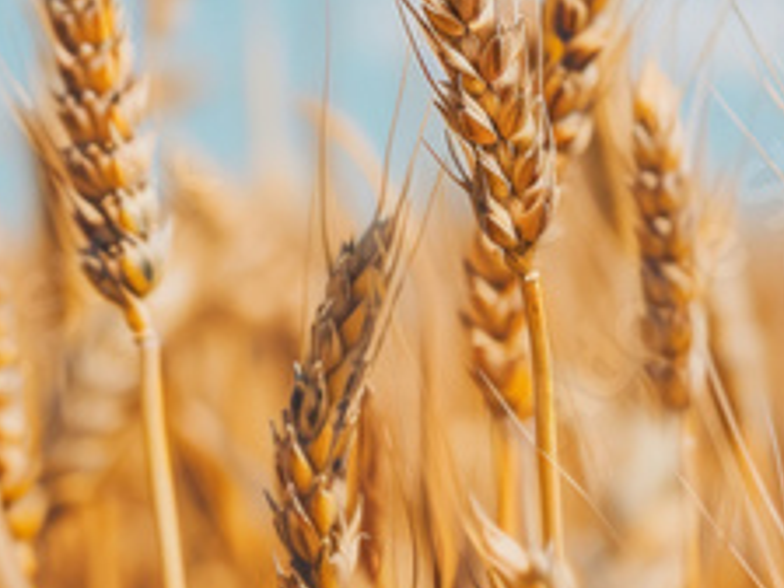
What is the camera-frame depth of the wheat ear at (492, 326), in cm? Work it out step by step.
Opposite edges: (485, 239), (504, 417)
Physical span parallel to the image plane ≈ 3.5 cm
Span in pixels = sqrt((504 - 485)^2 + (417 - 239)^2) = 179 px
Focal length ≈ 4230 px
Depth = focal length * physical span / span in pixels = 4230 * 3.5 / 179 = 82.7 cm
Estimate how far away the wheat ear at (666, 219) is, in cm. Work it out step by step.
Opposite edges: (653, 66), (677, 413)
Physical span parallel to the image plane ≈ 6.8 cm
Span in pixels = sqrt((677 - 653)^2 + (413 - 66)^2) = 348 px
Depth = focal length * physical span / span in pixels = 4230 * 6.8 / 348 = 82.7 cm
